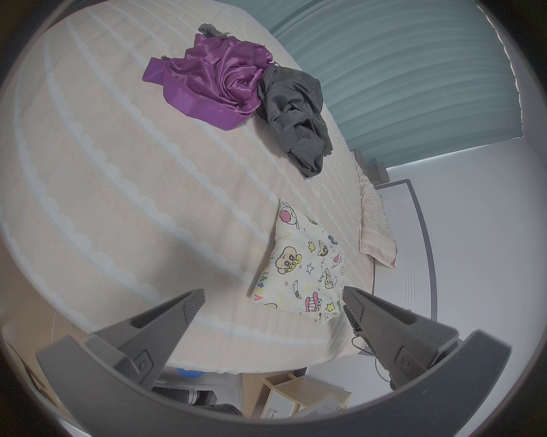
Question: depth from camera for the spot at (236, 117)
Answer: 0.218 m

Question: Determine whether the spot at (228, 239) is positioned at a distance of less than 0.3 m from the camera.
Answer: Yes

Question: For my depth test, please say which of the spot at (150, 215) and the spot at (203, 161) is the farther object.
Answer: The spot at (203, 161)

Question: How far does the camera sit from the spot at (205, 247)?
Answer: 0.178 m

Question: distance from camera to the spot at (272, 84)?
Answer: 0.224 m

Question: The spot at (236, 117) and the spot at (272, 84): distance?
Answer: 0.107 m

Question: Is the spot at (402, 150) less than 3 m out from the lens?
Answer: Yes

